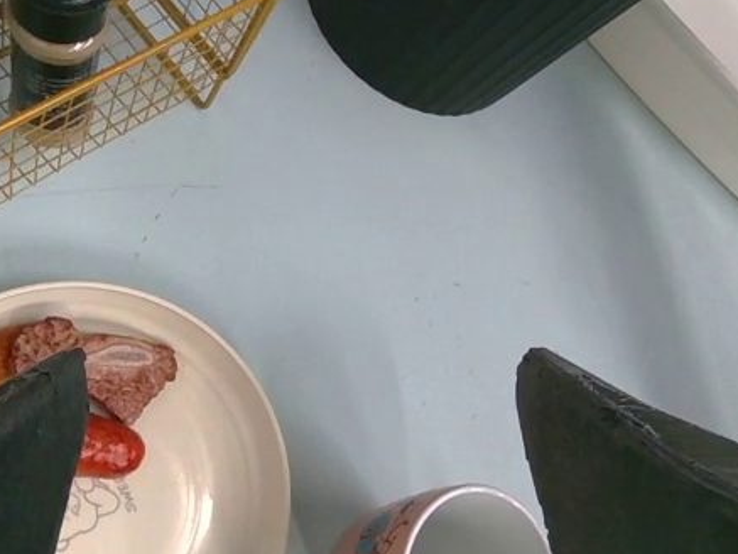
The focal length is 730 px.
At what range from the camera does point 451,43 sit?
0.446 meters

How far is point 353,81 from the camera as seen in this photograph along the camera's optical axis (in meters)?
0.495

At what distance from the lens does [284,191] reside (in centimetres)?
44.2

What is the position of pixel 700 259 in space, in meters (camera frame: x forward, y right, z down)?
(0.606, 0.264, -0.014)

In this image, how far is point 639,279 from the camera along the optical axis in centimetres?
56.4

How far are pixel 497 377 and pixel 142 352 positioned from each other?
0.229 meters

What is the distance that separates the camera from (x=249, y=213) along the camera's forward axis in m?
0.426

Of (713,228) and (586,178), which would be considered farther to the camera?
(713,228)

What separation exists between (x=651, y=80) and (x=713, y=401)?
257 mm

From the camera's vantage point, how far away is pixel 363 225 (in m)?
0.462

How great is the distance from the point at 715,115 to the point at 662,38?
7.7 centimetres

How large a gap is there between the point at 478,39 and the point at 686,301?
280mm

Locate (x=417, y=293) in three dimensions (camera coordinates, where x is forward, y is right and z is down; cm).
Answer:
(46.4, 3.0, 1.0)

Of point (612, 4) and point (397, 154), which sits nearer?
point (612, 4)

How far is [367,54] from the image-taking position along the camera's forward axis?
0.482 meters

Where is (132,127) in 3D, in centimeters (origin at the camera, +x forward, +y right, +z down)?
(40.6, -13.6, -8.6)

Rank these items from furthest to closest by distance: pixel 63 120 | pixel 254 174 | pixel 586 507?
pixel 254 174
pixel 63 120
pixel 586 507

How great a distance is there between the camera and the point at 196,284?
396 mm

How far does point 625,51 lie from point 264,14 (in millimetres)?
361

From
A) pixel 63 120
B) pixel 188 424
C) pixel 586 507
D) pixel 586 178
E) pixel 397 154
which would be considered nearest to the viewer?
pixel 586 507

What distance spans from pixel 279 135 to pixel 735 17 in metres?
0.544

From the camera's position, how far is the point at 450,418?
44.7 centimetres

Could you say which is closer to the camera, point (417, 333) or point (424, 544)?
point (424, 544)
